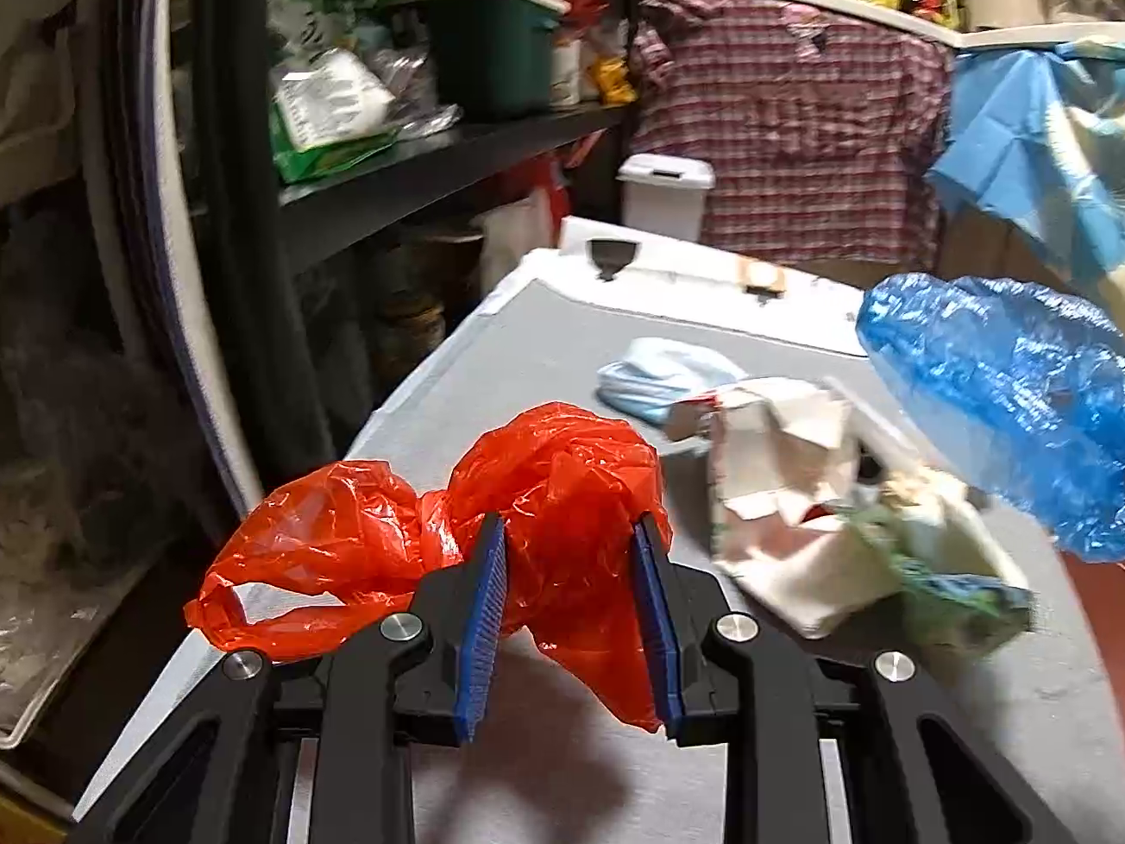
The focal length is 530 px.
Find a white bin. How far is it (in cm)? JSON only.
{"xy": [664, 188], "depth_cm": 101.4}
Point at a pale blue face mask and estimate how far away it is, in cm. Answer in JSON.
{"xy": [655, 374], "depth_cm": 34.8}
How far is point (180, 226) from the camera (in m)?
0.17
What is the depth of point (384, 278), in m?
0.61
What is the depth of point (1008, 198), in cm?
64.0
